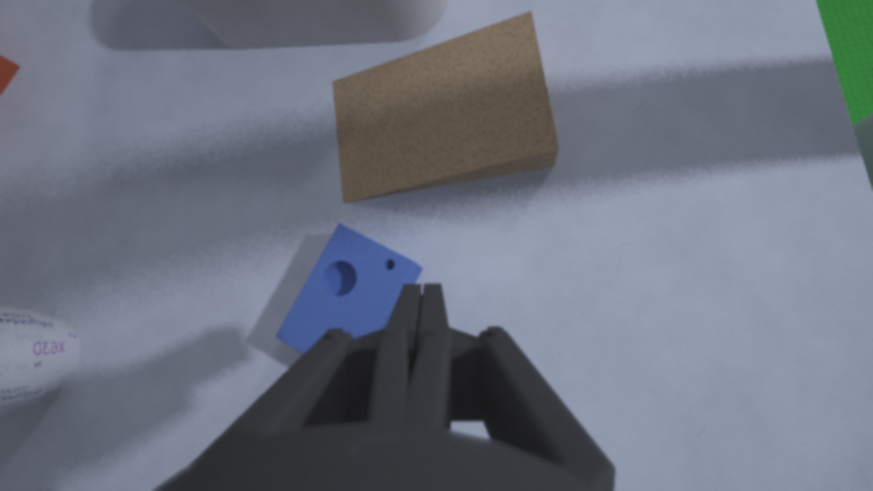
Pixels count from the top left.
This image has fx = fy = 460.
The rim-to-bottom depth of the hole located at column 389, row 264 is 8mm.
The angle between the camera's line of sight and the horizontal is 76 degrees.
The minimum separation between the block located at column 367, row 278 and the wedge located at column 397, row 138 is 21mm.
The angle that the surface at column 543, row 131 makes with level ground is 12 degrees.
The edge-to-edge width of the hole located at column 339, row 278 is 21mm.
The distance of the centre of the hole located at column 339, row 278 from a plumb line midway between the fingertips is 70mm.
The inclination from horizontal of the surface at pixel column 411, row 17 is 90 degrees.
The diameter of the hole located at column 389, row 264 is 6mm.
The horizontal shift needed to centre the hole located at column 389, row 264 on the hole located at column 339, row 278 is 31mm.
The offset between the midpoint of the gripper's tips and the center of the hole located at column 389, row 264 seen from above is 47mm.
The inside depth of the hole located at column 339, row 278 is 11mm.
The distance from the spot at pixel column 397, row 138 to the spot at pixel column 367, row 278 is 97mm.
